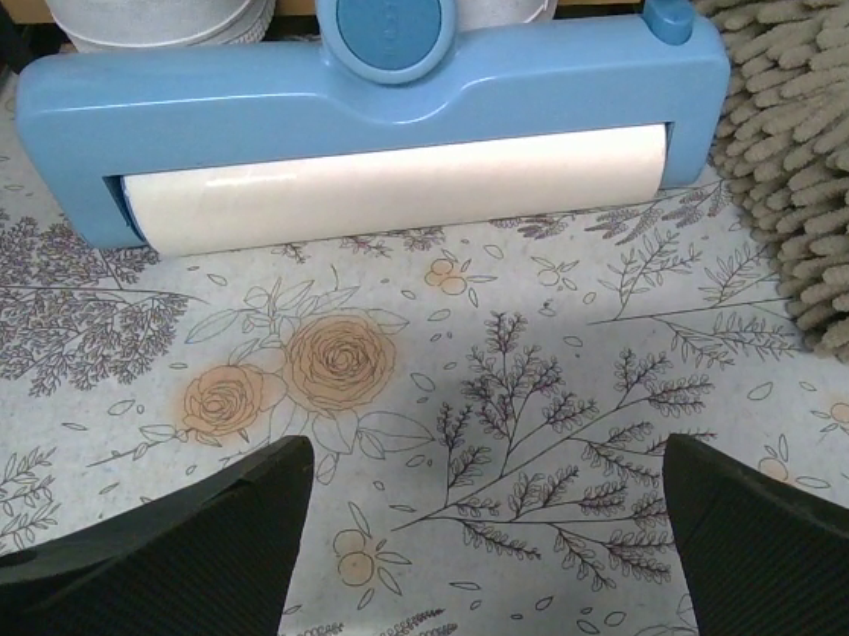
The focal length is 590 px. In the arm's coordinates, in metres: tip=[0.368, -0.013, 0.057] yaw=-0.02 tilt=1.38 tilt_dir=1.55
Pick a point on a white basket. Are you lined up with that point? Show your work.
White basket: at (98, 25)
Spot straight below the gripper: (482, 498)
Offset right in the picture ≈ -0.130 m
Offset up in the picture ≈ 0.137 m
Picture right, in the arm's axes = (cos(yaw), sin(yaw)) = (cos(-0.02), sin(-0.02)) = (1.000, -0.020)
Picture up, in the arm's axes = (-sin(yaw), cos(yaw)) = (0.020, 1.000)
Move = offset right · picture right + offset up · picture up = -0.130 · (1.000, -0.020) + 0.137 · (0.020, 1.000) = (-0.127, 0.140) m
Goal = tip + move = (0.368, -0.013) + (-0.127, 0.140) = (0.241, 0.127) m
Distance to move = √((-0.127)² + 0.140²) = 0.189 m
Lined up (within 0.02 m)? 0.189 ≥ 0.02, so no
